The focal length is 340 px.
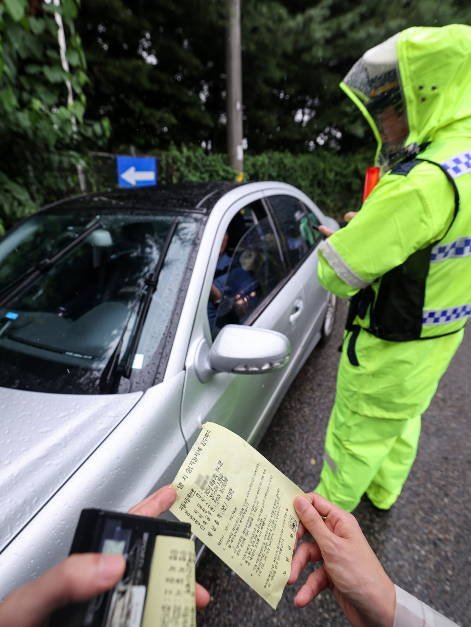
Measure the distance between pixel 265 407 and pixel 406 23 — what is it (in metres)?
9.16

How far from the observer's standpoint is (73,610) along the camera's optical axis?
0.40 metres

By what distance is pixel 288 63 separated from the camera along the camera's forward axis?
8.52m

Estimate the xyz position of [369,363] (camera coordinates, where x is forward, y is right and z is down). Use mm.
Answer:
(1509, 593, 221)

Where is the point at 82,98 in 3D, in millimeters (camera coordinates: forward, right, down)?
(2516, -1126, -1579)

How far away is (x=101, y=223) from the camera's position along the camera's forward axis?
182cm

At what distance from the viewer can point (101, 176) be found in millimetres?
5148

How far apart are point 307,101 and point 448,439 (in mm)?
10837

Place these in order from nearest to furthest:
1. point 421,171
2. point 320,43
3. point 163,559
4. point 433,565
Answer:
1. point 163,559
2. point 421,171
3. point 433,565
4. point 320,43

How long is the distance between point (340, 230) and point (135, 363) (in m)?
0.90

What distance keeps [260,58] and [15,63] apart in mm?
7339

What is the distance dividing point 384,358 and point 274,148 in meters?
11.1

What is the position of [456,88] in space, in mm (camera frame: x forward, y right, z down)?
(1232, 795, -808)

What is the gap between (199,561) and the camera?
149cm

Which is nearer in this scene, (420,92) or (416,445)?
(420,92)

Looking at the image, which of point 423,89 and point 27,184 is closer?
point 423,89

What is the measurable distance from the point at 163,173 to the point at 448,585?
6.35 metres

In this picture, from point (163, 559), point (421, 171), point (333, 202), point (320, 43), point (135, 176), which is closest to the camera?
point (163, 559)

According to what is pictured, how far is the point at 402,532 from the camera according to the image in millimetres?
1832

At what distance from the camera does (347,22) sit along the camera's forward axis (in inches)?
298

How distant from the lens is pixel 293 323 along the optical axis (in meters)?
2.11

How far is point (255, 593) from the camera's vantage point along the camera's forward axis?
5.27 feet

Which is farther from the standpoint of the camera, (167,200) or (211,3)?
(211,3)
